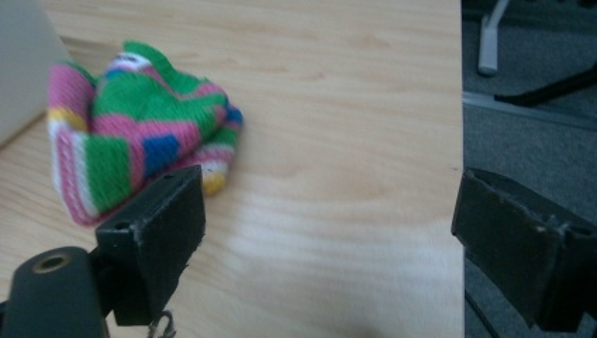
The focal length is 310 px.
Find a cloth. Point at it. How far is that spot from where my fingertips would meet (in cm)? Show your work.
Where the fingertips would meet: at (322, 186), depth ~ 11.2 cm
Cloth: at (133, 141), depth ~ 14.1 cm
Forward = object depth - fingertip depth = 14.1 - 11.2 = 2.9 cm
Right of the fingertips ~ -8.5 cm
Down from the fingertips ~ -1.9 cm
Total distance = sqrt(forward**2 + right**2 + down**2) = sqrt(2.9**2 + (-8.5)**2 + (-1.9)**2) = 9.2 cm
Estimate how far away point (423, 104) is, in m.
0.226
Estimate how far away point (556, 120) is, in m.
1.049
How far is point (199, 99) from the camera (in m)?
0.178
